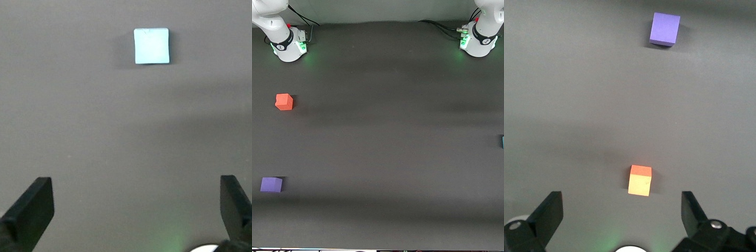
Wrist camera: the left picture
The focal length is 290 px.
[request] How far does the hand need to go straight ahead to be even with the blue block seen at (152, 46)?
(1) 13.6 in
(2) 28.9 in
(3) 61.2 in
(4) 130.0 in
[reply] 1
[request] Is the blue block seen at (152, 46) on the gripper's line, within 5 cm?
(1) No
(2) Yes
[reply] 1
